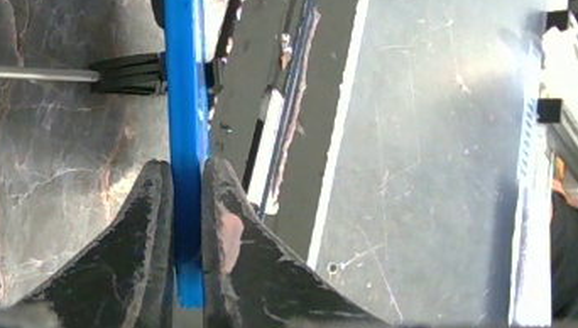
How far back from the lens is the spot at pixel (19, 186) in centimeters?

28.9 centimetres

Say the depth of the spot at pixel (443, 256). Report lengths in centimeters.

63.4 centimetres

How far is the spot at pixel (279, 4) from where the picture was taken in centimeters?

43.9 centimetres

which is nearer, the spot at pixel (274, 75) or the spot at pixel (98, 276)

the spot at pixel (98, 276)

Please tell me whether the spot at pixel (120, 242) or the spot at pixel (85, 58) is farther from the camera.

the spot at pixel (85, 58)

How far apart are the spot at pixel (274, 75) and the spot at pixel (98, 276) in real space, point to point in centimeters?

35.2 centimetres

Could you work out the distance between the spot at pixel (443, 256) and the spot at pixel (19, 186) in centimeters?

42.2 centimetres

